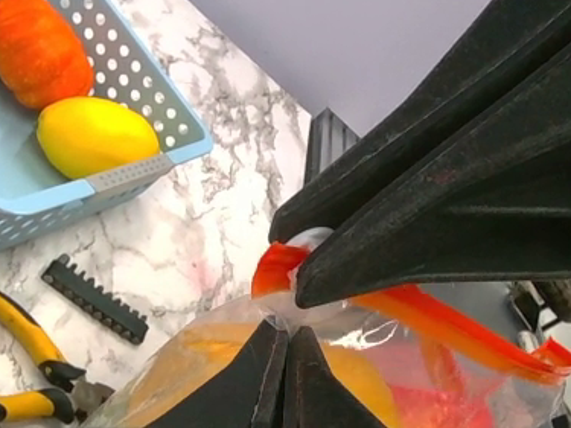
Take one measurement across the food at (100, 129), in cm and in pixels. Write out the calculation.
Actual span ≈ 7.2 cm
Opposite edges: (43, 147), (144, 117)
Span in pixels = √((144 - 43)² + (147 - 117)²) = 105 px
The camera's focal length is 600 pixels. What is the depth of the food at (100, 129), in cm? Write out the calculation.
Depth = focal length · actual span / span in pixels = 600 · 7.2 / 105 = 41.1 cm
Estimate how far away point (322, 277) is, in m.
0.130
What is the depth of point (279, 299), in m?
0.147
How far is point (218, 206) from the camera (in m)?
0.566
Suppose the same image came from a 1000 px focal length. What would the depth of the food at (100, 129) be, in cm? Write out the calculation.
Depth = focal length · actual span / span in pixels = 1000 · 7.2 / 105 = 68.6 cm
